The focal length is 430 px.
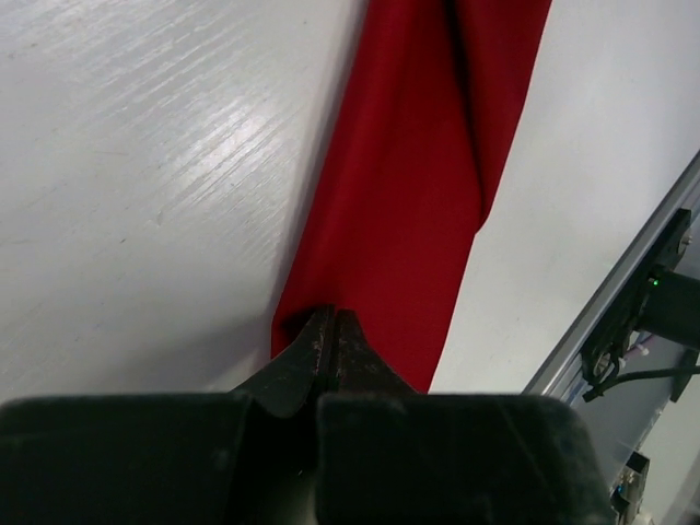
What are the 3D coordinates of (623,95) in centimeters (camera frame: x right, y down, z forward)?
(16.9, -10.8, 26.4)

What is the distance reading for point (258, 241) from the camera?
0.430 ft

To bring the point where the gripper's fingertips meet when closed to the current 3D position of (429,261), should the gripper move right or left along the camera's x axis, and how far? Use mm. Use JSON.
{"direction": "right", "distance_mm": 38}

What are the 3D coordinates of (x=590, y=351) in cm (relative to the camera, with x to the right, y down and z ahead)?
(20.9, 7.3, 37.4)

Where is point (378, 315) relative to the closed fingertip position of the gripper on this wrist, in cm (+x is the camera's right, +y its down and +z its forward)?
(1.6, 0.3, 2.3)

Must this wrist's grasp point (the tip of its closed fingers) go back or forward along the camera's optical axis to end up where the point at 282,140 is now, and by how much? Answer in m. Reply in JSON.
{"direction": "back", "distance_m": 0.025}

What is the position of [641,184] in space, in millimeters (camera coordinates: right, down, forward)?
(230, -67, 338)

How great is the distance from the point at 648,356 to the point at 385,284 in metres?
0.479

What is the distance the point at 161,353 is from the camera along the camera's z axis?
4.83 inches

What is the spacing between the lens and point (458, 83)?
16.2 cm

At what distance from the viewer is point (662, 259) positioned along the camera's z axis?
0.416 m

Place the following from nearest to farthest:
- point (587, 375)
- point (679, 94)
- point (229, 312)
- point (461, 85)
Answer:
point (229, 312), point (461, 85), point (679, 94), point (587, 375)

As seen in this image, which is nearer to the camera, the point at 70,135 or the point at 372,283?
the point at 70,135

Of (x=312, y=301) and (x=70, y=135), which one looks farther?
(x=312, y=301)

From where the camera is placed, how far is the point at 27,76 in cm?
8.4

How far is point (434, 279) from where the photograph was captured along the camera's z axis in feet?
0.619

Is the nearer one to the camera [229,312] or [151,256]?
[151,256]

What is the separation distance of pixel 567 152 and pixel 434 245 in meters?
0.119

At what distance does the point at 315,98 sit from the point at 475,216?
9.8 cm

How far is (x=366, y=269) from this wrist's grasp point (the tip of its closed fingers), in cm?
2.2

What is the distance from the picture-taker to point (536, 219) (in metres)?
0.243

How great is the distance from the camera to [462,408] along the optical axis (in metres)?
0.033

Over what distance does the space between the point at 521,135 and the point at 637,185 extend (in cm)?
19.1

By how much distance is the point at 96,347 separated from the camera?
110mm

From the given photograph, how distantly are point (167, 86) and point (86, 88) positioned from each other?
0.056ft

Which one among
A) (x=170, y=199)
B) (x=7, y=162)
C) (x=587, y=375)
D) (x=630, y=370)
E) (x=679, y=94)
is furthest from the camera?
(x=630, y=370)

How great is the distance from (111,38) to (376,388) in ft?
0.301
